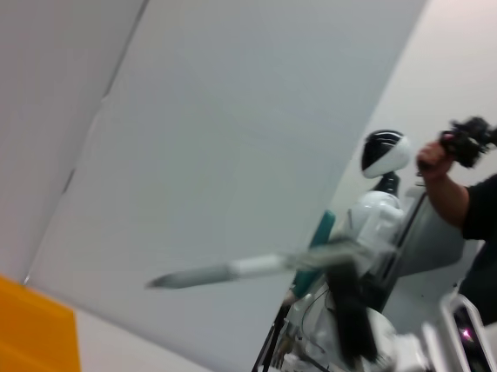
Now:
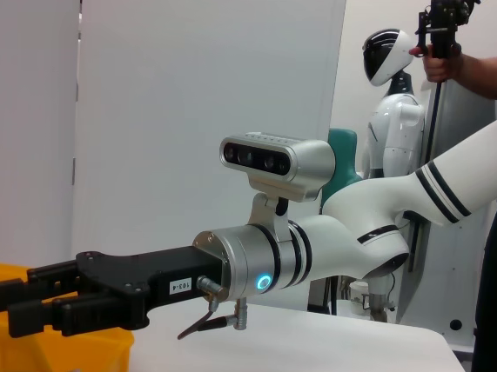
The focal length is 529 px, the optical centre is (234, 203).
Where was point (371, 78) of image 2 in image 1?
[364, 169]
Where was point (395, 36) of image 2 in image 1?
[397, 138]
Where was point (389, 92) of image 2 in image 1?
[376, 188]
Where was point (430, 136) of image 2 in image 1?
[401, 240]
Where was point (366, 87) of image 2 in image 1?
[358, 175]
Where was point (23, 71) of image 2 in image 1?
[58, 82]
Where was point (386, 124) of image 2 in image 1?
[365, 217]
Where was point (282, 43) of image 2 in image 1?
[303, 131]
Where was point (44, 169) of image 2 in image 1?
[43, 175]
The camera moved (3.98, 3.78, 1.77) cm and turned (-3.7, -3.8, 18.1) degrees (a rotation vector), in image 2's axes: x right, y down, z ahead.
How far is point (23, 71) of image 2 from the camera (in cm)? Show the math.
In image 1: (58, 82)
Lens distortion: small
With the camera's turn undone = (58, 82) rotated by (3.7, 3.8, -18.1) degrees = (60, 104)
Parallax in x = 60 - 23 = 37 px
Pixels from centre = 60 - 234 = -174 px
Depth = (focal length * move right - pixels from centre * move ahead) / parallax = (529 * 3.98 - (-174) * 1.77) / 37 = (2105.42 - (-307.98)) / 37 = 2413.4 / 37 = 65.2 cm
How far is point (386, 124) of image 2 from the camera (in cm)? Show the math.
In image 1: (365, 217)
Lens distortion: small
With the camera's turn undone = (365, 217) rotated by (3.7, 3.8, -18.1) degrees = (395, 135)
Parallax in y = 135 - 124 = 11 px
Pixels from centre = 135 - 203 = -68 px
Depth = (focal length * move down - pixels from centre * move ahead) / parallax = (529 * 3.78 - (-68) * 1.77) / 11 = (1999.62 - (-120.36)) / 11 = 2119.98 / 11 = 192.7 cm
